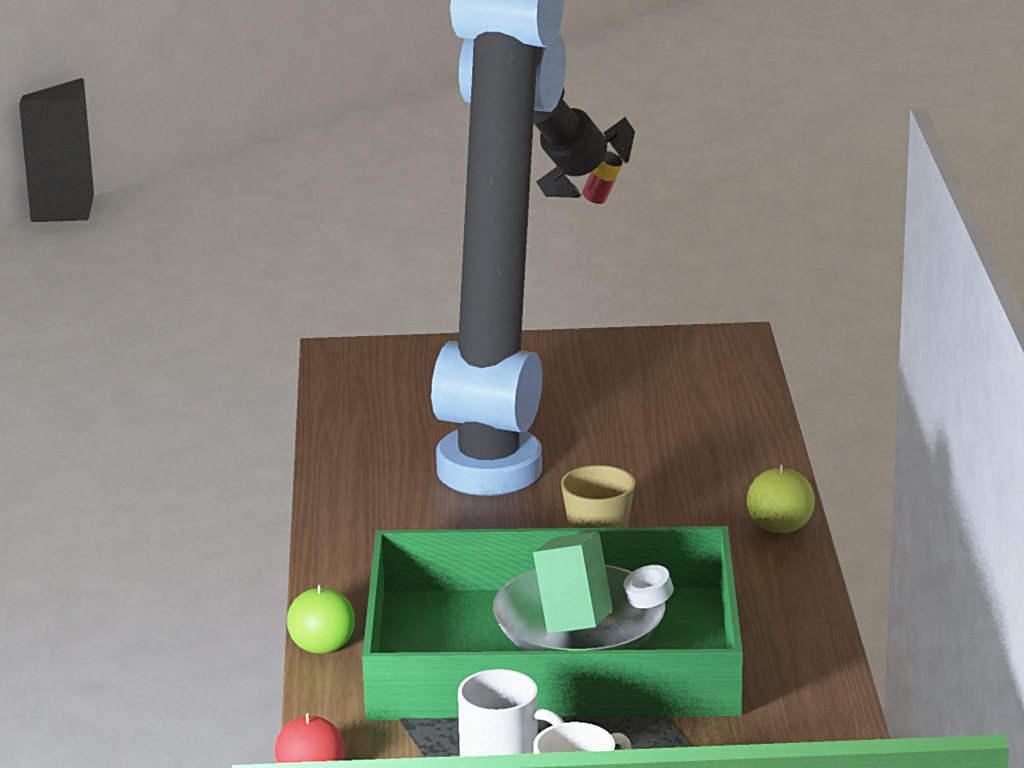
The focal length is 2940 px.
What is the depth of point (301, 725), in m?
2.856
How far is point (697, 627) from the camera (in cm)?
312.2
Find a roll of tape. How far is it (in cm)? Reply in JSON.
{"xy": [650, 593], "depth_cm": 306.0}
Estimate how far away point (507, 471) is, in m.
3.387
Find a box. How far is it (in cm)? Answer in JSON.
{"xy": [573, 582], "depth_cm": 302.8}
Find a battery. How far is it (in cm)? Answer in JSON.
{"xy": [602, 179], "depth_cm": 368.8}
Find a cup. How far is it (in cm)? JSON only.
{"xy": [598, 496], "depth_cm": 330.0}
